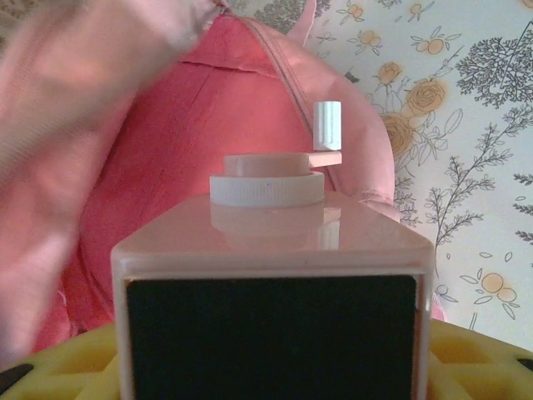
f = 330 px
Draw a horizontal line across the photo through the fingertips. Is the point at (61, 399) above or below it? below
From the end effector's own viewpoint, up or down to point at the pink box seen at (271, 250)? up
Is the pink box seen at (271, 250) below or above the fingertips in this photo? above
